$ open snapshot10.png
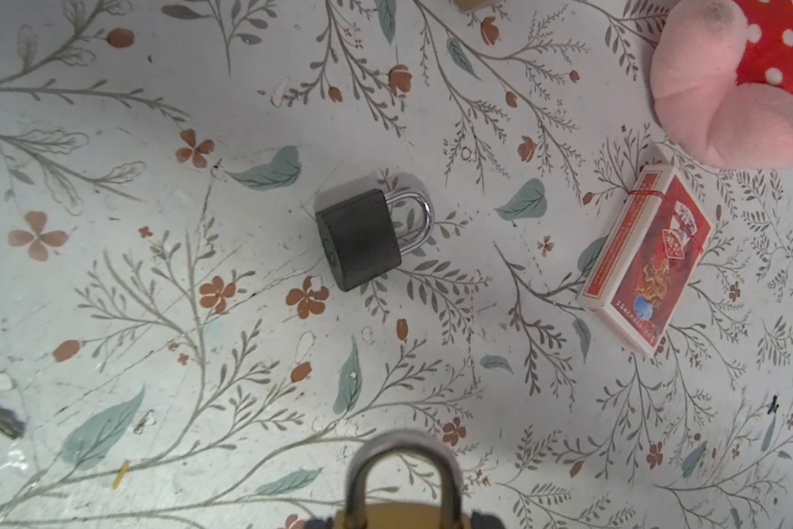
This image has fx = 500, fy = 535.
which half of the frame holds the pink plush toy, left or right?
right
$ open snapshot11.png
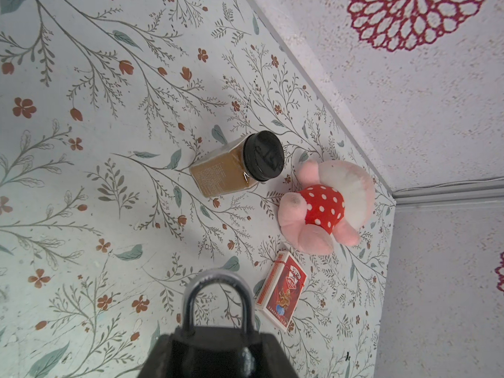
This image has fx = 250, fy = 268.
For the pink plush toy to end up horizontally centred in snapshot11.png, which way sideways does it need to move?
left
